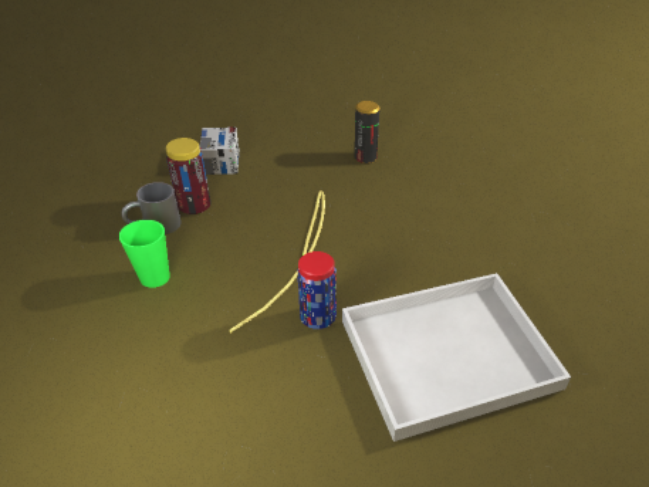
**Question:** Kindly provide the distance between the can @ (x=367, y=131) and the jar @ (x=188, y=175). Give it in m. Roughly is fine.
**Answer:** 0.40 m.

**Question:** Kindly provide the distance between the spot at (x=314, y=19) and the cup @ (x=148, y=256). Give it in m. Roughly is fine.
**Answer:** 1.28 m.

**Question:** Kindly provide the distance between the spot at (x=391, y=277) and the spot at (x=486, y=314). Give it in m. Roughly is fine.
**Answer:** 0.19 m.

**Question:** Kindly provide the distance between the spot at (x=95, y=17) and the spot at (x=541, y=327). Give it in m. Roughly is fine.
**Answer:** 1.70 m.

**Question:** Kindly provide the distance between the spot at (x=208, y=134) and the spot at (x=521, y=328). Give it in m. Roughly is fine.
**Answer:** 0.80 m.

